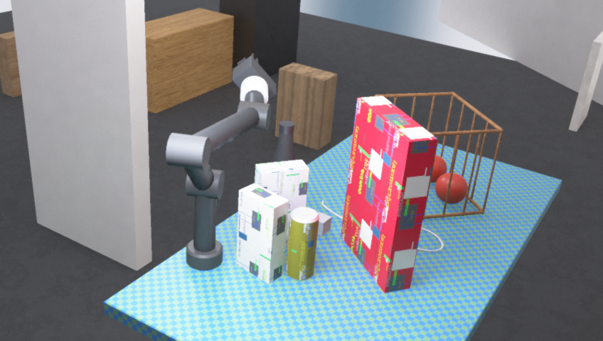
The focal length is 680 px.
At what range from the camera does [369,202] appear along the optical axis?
1.268 m

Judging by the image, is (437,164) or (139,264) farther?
(139,264)

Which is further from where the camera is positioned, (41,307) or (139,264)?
(139,264)

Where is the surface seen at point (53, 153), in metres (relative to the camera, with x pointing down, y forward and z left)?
(-0.066, 2.661, 0.977)

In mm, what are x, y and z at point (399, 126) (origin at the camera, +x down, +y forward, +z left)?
(-77, 1163, -169)

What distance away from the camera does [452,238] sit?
144.0 centimetres

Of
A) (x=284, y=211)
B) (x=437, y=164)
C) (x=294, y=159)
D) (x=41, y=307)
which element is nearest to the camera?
(x=284, y=211)

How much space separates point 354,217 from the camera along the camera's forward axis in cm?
133.8

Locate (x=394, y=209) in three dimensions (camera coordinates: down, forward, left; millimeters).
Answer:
(68, 1180, -162)

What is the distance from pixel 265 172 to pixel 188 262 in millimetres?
222

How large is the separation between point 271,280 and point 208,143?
0.317 meters

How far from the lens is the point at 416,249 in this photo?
4.028 ft

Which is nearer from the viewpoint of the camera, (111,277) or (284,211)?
(284,211)

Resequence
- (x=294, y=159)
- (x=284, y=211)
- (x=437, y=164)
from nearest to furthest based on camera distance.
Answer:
(x=284, y=211)
(x=294, y=159)
(x=437, y=164)

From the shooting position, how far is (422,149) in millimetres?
1126

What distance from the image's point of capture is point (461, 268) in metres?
1.343

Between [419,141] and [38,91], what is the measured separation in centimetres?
190.0

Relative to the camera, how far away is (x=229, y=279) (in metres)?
1.252

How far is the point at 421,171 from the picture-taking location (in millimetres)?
1147

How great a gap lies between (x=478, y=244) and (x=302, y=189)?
0.407 meters

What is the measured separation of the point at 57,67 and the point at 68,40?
0.138 m

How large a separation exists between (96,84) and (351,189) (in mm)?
1377

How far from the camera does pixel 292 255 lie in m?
1.240
